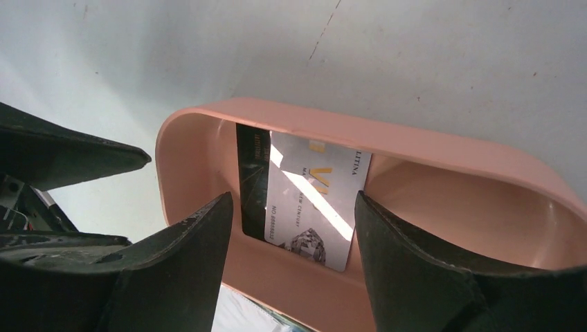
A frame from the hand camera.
Input: For the pink tray at 387,138, what's the left/right correction for the gripper? Give it in cm.
Output: Right: 3.6 cm
Input: Give the along-axis distance from the fingertip plane to the credit card at 311,200. Give it in cm.
Output: Roughly 0.9 cm
Input: Give the horizontal offset in the image from the fingertips to the credit card at 311,200. Give it in cm.
Output: Right: 1.0 cm
